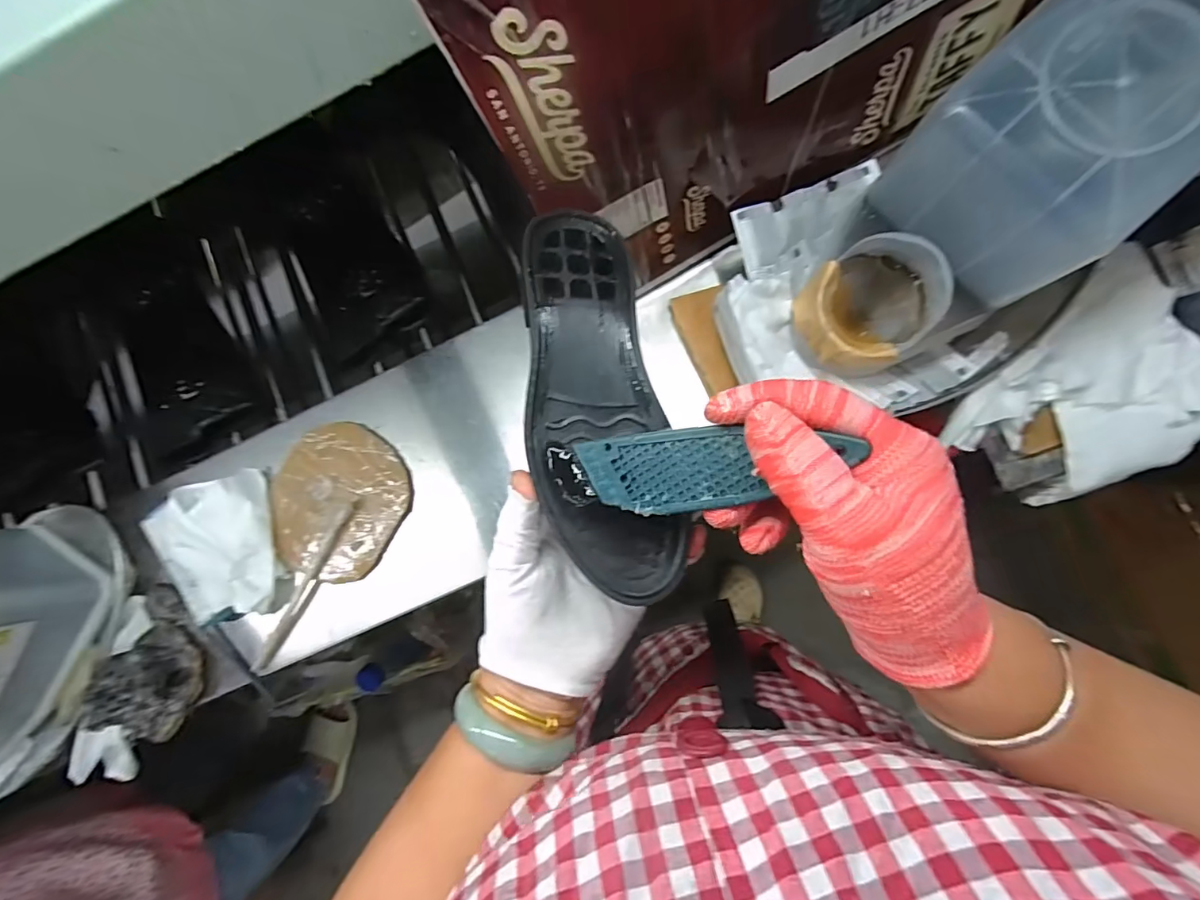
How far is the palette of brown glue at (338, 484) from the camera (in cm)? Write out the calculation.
Edge pixels: (341, 421), (341, 584)
Physical size ≈ 16.8 cm
Apparent size = 584 - 421 = 163 px
Focal length ≈ 520 px
Depth = focal length · physical size / apparent size = 520 · 16.8 / 163 = 53.6 cm
